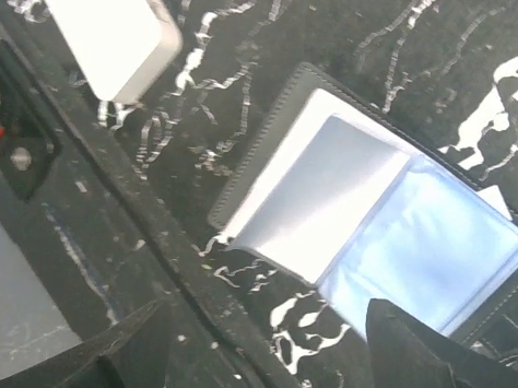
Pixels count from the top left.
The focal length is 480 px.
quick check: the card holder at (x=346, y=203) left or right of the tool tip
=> Right.
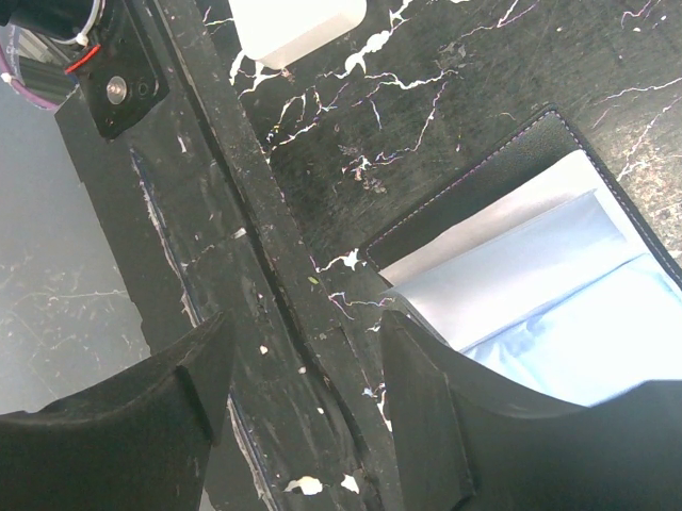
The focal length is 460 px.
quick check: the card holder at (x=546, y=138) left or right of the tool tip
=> Right.
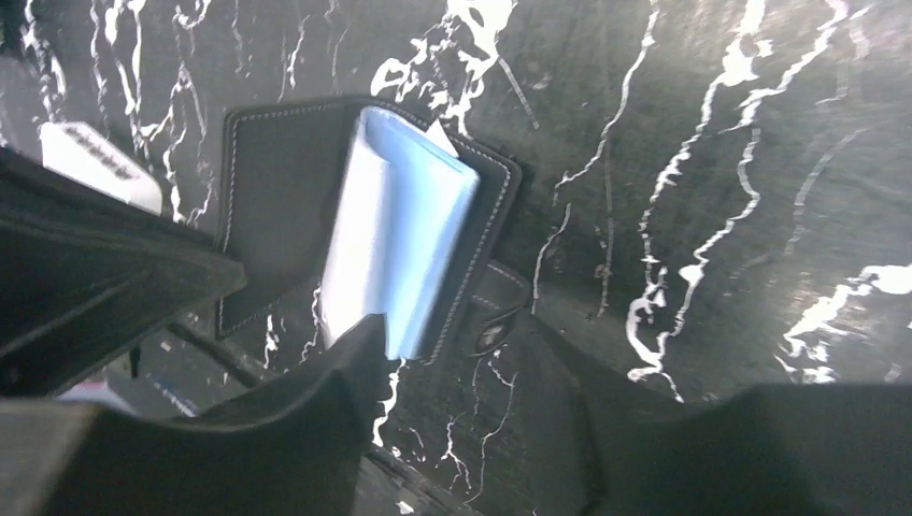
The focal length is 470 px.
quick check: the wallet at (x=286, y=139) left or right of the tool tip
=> Left.
